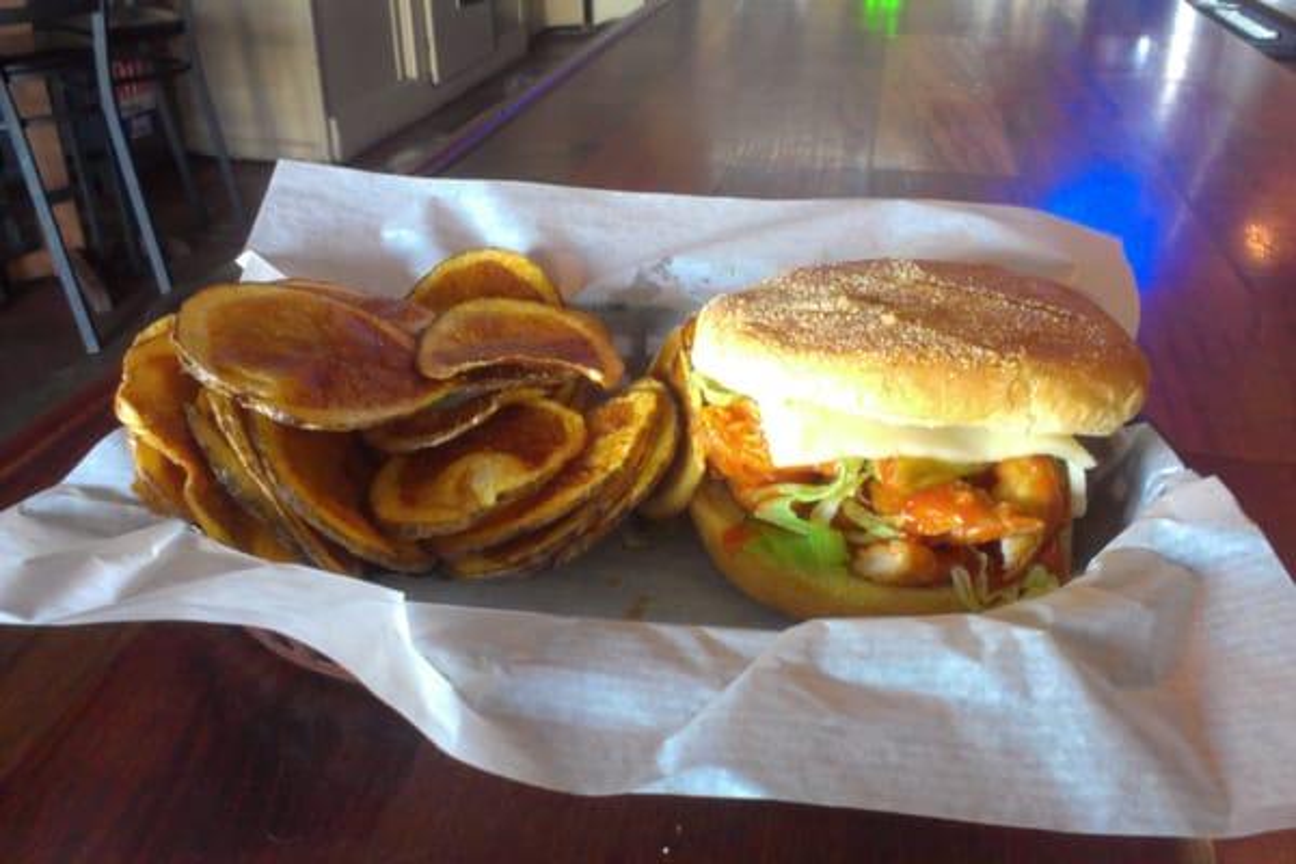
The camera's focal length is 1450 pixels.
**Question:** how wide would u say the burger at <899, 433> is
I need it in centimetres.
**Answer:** 11.4 cm

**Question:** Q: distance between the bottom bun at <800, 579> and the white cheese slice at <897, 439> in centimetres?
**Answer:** 4.3 cm

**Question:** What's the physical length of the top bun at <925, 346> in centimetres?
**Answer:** 11.3 cm

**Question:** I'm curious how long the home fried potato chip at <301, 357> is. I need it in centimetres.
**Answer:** 6.8 cm

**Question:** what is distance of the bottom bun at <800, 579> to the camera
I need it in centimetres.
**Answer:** 37.0 cm

